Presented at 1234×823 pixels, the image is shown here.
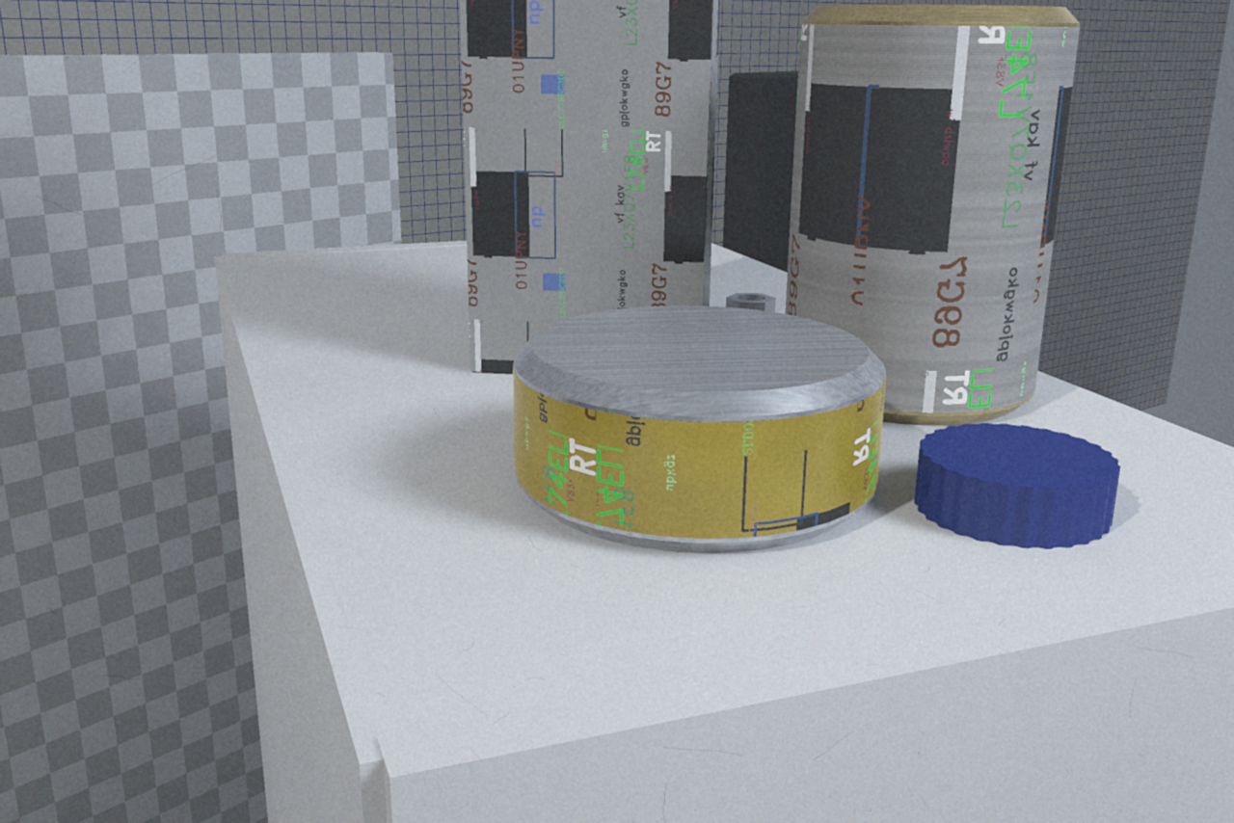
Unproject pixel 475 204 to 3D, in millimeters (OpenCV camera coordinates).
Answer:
(-42, -62, 357)

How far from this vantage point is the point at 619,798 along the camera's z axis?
0.188 m

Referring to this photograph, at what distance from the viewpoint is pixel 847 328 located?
1.068ft

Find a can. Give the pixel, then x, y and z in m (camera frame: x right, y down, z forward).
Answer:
[698, 426], at (0.016, 0.003, 0.235)

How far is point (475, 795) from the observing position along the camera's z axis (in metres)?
0.178

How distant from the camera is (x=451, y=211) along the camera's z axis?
2797mm

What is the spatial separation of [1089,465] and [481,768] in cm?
15.4

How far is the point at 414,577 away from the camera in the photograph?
23.5 cm

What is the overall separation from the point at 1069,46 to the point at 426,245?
13.81 inches

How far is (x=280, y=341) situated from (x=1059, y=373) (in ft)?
14.155

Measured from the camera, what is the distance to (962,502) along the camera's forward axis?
25.5 cm

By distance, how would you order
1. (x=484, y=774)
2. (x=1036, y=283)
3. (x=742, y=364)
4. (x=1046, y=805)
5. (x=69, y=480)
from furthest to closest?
(x=69, y=480) → (x=1036, y=283) → (x=742, y=364) → (x=1046, y=805) → (x=484, y=774)

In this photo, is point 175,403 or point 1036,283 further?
point 175,403

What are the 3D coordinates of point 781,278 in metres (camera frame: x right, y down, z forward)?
(0.072, -0.058, 0.520)

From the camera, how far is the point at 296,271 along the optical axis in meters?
0.525

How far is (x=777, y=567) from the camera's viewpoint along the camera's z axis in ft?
0.793

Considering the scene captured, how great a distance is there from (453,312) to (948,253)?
206mm

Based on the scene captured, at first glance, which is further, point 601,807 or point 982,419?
point 982,419
